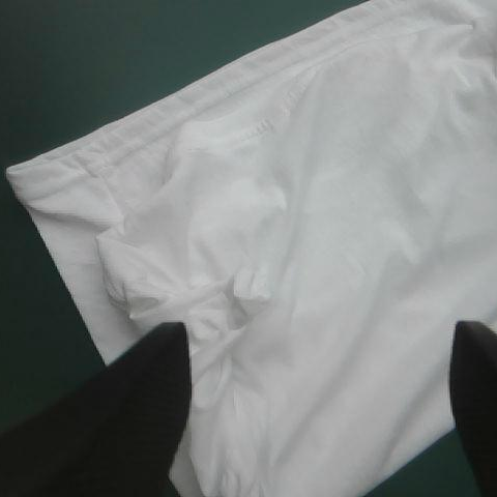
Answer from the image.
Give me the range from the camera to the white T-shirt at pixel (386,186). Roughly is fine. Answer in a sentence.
Seen from the camera, the white T-shirt at pixel (386,186) lies at a depth of 39cm.

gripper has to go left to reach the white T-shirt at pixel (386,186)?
No

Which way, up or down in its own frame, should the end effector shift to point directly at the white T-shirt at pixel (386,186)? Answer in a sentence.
In the gripper's frame, pointing straight at the white T-shirt at pixel (386,186) requires the gripper to move down.

